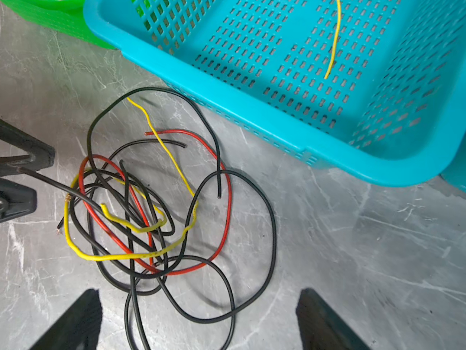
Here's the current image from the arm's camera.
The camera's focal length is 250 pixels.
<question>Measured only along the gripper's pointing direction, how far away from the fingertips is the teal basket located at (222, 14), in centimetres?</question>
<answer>29.3</answer>
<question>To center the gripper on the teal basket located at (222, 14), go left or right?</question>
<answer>right</answer>
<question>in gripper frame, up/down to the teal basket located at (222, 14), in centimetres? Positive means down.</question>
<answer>-10.1</answer>
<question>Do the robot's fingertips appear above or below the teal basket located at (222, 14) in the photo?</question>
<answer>below</answer>
